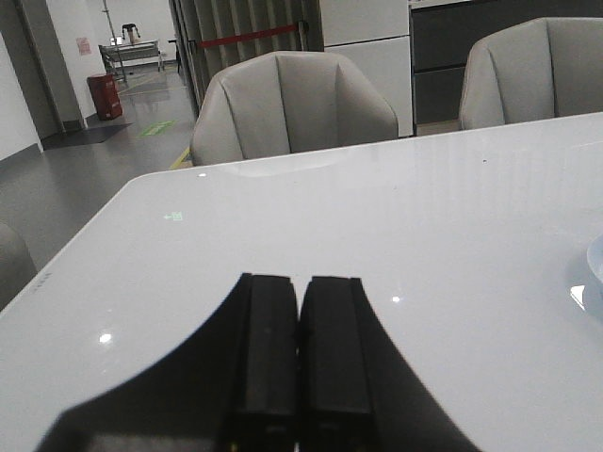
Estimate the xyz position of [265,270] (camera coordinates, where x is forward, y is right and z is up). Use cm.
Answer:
(50.0, -4.0, -7.1)

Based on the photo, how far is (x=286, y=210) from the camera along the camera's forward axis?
0.643 m

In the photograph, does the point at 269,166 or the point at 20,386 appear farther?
the point at 269,166

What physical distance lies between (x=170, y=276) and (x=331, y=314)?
45.0cm

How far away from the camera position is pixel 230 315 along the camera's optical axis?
96 millimetres

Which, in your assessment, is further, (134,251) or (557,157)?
(557,157)

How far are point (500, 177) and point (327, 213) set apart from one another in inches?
9.81

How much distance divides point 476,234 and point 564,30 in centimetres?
75.1

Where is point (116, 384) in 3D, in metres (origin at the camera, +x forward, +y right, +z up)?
(0.363, -0.145, -0.140)

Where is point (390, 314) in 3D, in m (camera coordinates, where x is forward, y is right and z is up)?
(0.404, 0.077, -0.095)

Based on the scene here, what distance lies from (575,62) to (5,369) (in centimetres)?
113.7

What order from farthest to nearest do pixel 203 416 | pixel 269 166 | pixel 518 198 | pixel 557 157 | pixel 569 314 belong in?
pixel 269 166
pixel 557 157
pixel 518 198
pixel 569 314
pixel 203 416

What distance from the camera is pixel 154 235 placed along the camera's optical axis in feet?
2.057

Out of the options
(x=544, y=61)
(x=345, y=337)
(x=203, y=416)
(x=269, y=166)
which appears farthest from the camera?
(x=544, y=61)

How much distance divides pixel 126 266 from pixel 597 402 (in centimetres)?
47.7

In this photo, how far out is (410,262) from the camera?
477mm

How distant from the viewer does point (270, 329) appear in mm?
95

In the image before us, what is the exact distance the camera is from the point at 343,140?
109.7 cm

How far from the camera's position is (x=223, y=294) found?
468mm

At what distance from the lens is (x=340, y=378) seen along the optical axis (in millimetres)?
79

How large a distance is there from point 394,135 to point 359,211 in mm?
472

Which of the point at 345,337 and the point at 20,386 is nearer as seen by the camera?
the point at 345,337

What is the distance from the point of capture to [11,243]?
69.5 centimetres
